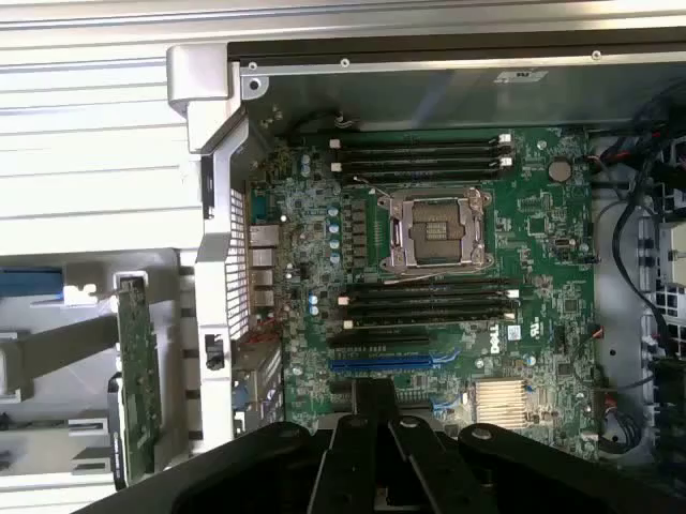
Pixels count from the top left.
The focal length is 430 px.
Of the spot at (436,396) and the spot at (256,109), which sits deeper in the scene? Answer: The spot at (436,396).
Is the spot at (564,404) nearer the camera than the spot at (119,396), or is it the reverse? Answer: The spot at (119,396).
Checking: how far is the spot at (512,159) from my camera right now in millimeters? Answer: Approx. 375mm.
